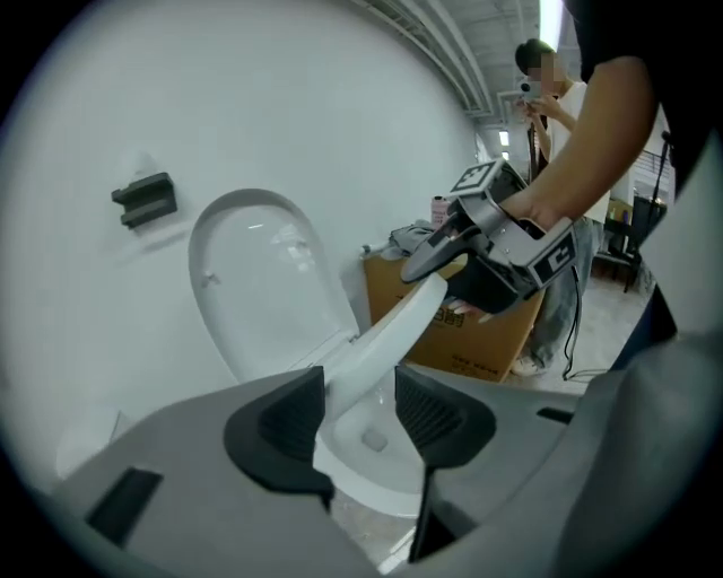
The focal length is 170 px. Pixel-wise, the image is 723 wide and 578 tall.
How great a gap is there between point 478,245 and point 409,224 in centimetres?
116.6

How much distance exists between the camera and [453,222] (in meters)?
0.176

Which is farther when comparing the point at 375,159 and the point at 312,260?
the point at 375,159

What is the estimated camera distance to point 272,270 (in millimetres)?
421

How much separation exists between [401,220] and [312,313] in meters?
0.938

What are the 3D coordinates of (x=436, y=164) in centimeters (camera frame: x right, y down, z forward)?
(78.9, -123.6, 141.9)

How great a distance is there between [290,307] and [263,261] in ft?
0.484

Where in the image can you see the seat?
(384,338)

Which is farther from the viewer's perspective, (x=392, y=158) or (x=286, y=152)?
(x=392, y=158)

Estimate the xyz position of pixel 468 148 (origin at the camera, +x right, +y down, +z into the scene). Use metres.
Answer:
(1.980, -2.494, 2.255)

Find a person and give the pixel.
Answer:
(543,90)

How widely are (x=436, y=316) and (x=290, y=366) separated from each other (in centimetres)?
61.5

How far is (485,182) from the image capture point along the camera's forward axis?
136 mm

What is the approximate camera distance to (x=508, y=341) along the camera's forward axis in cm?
50.8

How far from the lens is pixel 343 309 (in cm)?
57.4

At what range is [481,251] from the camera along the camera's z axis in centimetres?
16.2

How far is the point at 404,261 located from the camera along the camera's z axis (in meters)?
0.725

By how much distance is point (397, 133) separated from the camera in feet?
3.069

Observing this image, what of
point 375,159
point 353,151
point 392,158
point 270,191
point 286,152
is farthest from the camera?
point 392,158
